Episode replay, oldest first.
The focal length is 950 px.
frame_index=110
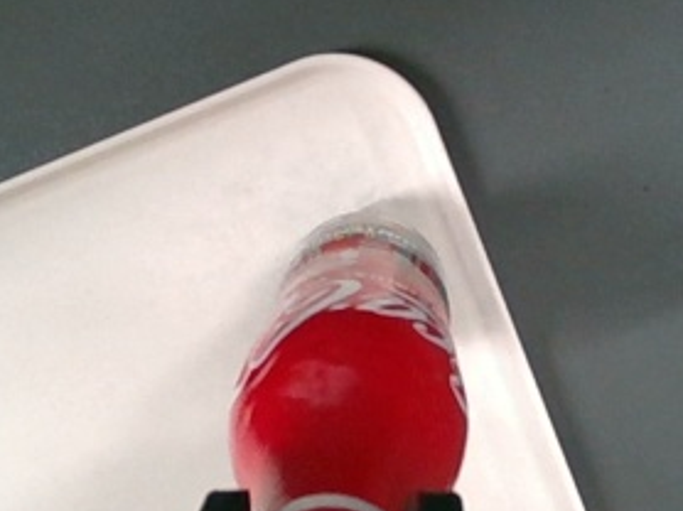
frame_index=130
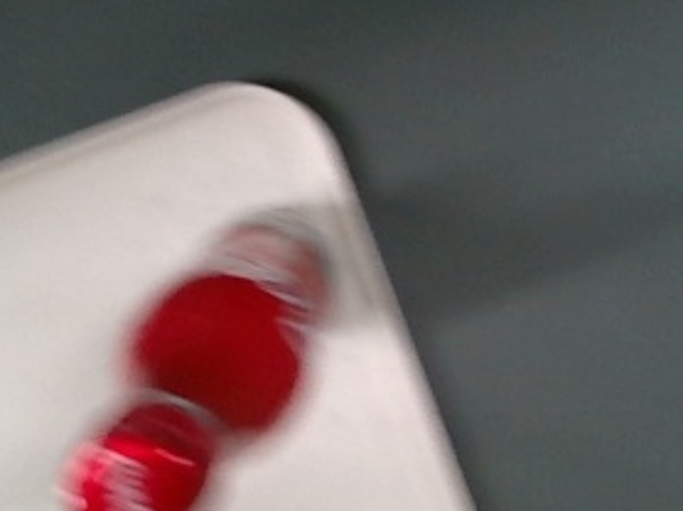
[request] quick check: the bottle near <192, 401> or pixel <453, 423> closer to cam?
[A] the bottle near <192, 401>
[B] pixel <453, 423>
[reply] [A] the bottle near <192, 401>
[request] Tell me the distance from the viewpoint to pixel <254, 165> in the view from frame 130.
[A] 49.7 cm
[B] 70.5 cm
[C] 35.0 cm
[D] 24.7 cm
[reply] [C] 35.0 cm
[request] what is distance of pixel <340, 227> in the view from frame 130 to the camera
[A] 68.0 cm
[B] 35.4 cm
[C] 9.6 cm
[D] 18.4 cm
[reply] [B] 35.4 cm
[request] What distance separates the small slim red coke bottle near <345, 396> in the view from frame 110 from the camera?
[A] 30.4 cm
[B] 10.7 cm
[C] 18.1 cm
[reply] [C] 18.1 cm
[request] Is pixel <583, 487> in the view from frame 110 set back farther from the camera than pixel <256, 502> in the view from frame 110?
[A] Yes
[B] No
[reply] [A] Yes
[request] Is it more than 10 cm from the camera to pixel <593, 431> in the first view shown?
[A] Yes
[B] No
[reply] [A] Yes
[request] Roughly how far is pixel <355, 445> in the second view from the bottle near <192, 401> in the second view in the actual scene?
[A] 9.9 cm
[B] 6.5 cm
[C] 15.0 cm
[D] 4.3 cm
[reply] [C] 15.0 cm
